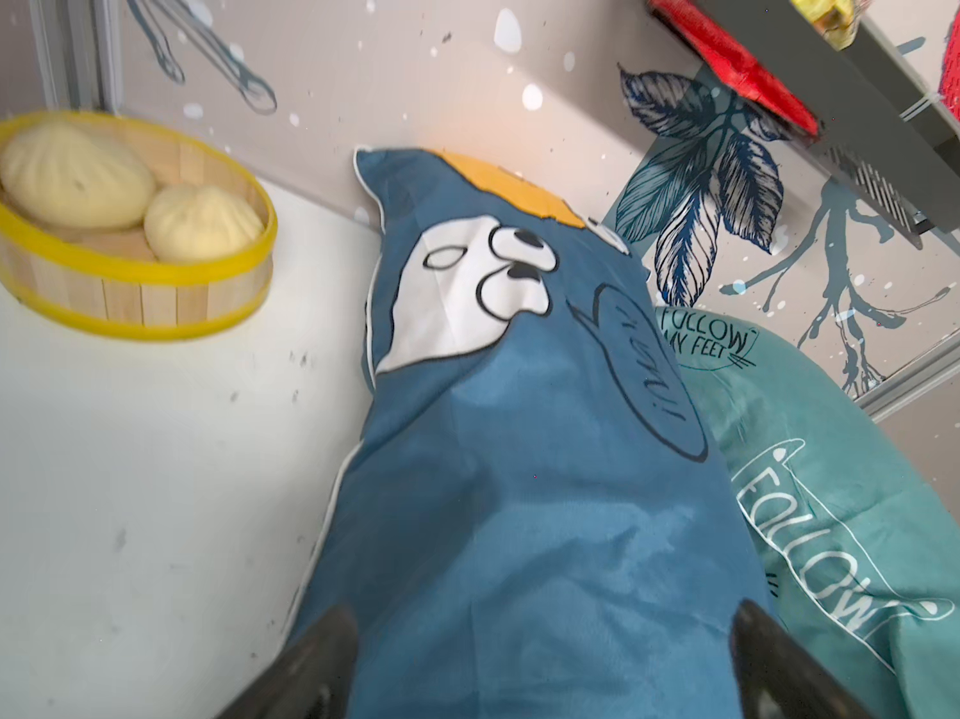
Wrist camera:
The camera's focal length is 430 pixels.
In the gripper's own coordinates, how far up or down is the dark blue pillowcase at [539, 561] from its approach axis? It's 6.8 centimetres down.
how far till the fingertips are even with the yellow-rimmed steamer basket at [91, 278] Around 20.2 centimetres to go.
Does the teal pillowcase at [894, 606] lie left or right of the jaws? Right.
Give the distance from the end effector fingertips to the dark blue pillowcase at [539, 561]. The gap is 10.2 centimetres.
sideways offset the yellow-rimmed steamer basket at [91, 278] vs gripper From here, 27.8 centimetres to the left.
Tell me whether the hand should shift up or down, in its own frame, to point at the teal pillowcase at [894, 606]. Go down.
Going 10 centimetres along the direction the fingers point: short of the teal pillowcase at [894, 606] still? yep
